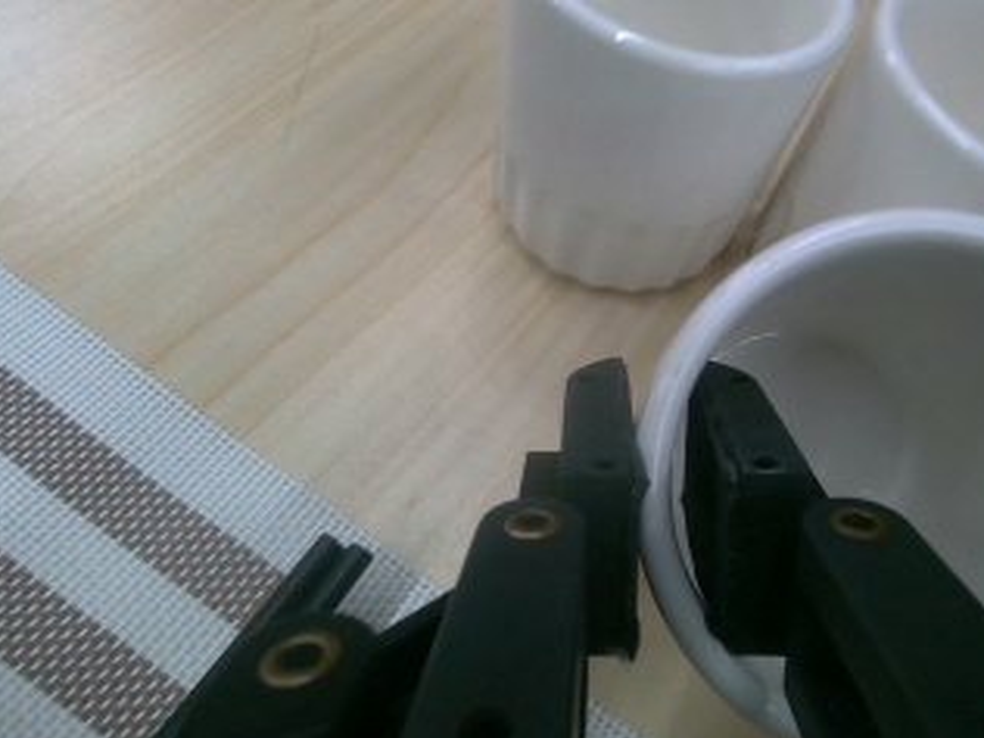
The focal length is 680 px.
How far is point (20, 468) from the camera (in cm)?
12.3
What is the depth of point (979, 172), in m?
0.105
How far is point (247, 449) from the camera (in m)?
0.132
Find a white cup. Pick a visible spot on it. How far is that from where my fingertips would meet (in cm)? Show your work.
Where the fingertips would meet: at (650, 418), depth ≈ 11.4 cm
White cup: at (658, 85), depth ≈ 10.7 cm
Ahead = object depth − fingertip depth = 10.7 − 11.4 = -0.7 cm
Right of the fingertips ≈ 0.1 cm
Down from the fingertips ≈ -5.3 cm
Total distance = √(ahead² + right² + down²) = √((-0.7)² + 0.1² + (-5.3)²) = 5.3 cm
